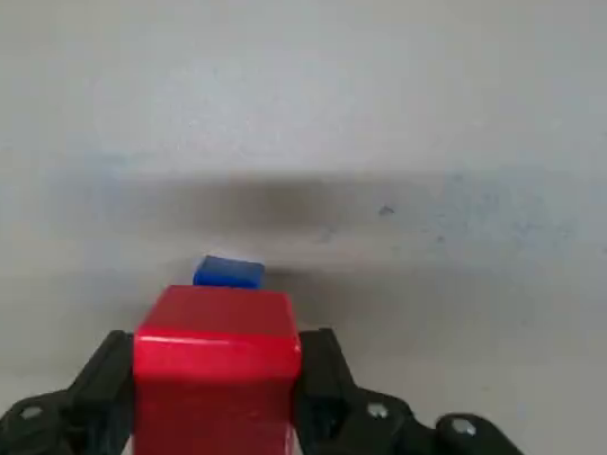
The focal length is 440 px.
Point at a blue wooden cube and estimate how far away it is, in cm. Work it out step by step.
Pixel: (228, 273)
Edge pixels: (196, 269), (264, 275)
Size in pixels = sqrt((264 - 196)**2 + (275 - 269)**2) = 68 px
Physical size ~ 3.4 cm
Distance = focal length * physical size / size in pixels = 440 * 3.4 / 68 = 22.0 cm
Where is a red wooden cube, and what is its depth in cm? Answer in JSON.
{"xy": [216, 378], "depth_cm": 12.0}
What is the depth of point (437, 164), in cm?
22.3
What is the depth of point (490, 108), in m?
0.218
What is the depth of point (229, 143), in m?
0.225
